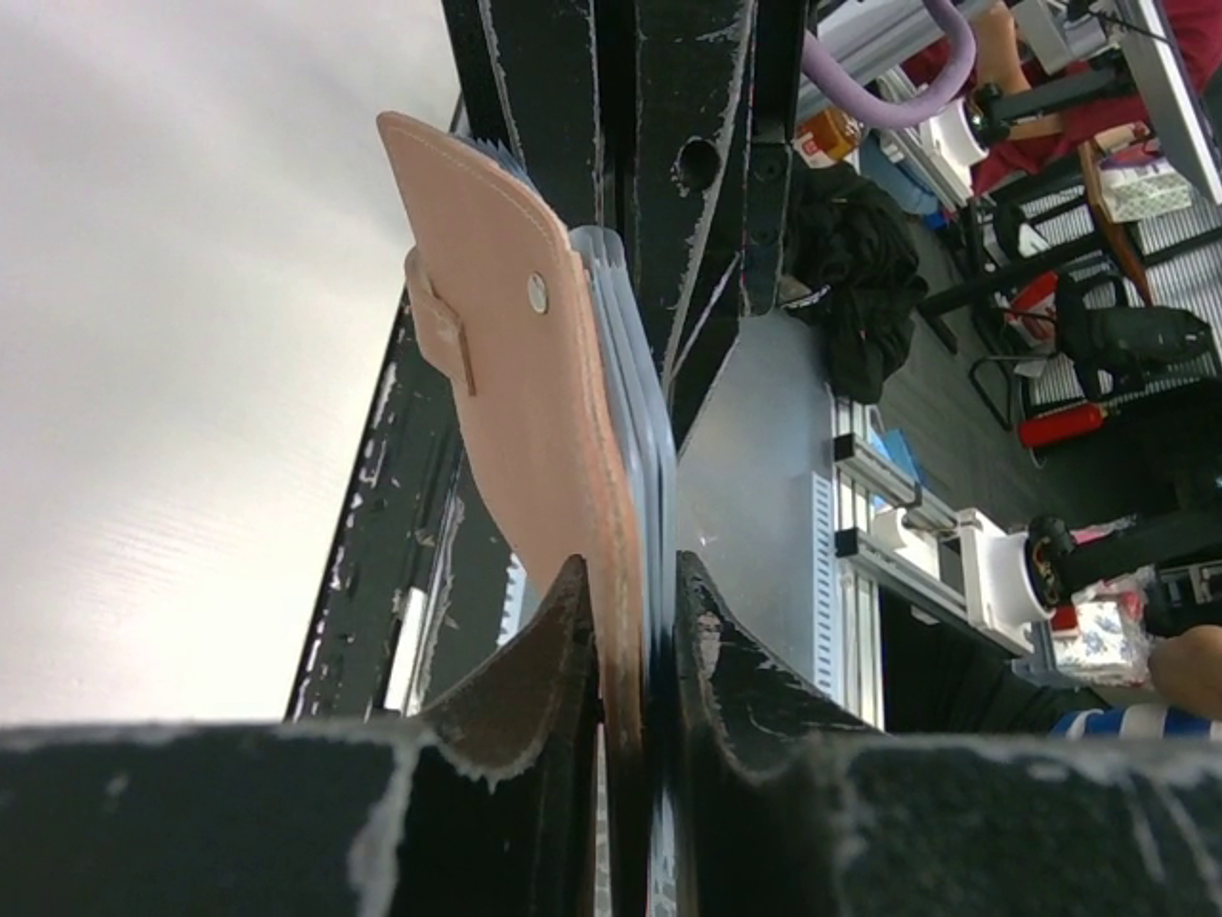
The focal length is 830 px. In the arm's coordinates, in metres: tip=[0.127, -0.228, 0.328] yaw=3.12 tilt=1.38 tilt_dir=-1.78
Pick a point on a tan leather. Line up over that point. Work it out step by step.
Tan leather: pixel (512, 352)
Going straight down, the gripper lands at: (130, 719)
Error right in the picture ≈ -0.029 m, after correcting for the viewing angle (in raw pixels, the point is right of the landing spot)
Error up in the picture ≈ 0.032 m
Picture right, in the arm's axes = (cos(yaw), sin(yaw)) = (cos(3.12), sin(3.12)) = (-1.000, 0.022)
Picture up, in the arm's axes = (-sin(yaw), cos(yaw)) = (-0.022, -1.000)
Move = error right * picture right + error up * picture up = -0.029 * (-1.000, 0.022) + 0.032 * (-0.022, -1.000) = (0.028, -0.033) m
Goal = tip + move = (0.127, -0.228) + (0.028, -0.033) = (0.155, -0.261) m
Length of the move = sqrt(0.028^2 + (-0.033)^2) = 0.043 m
Lined up before moving (within 0.02 m)? 0.043 >= 0.02, so no
